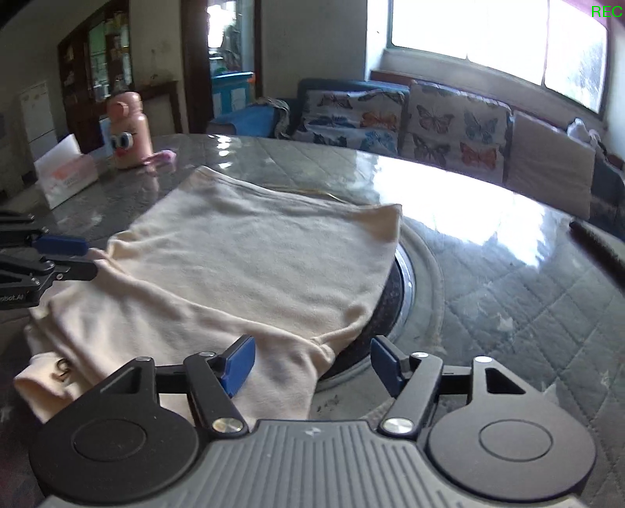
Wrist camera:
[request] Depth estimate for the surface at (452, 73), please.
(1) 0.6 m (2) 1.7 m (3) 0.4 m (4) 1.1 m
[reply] (2)
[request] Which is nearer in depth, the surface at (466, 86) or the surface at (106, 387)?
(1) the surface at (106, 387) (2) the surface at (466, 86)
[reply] (1)
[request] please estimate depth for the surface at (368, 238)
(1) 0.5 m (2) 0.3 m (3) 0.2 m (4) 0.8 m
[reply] (2)
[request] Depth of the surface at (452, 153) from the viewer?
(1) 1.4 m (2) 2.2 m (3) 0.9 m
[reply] (1)
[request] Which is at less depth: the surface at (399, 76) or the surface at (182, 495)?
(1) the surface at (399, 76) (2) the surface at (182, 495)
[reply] (2)
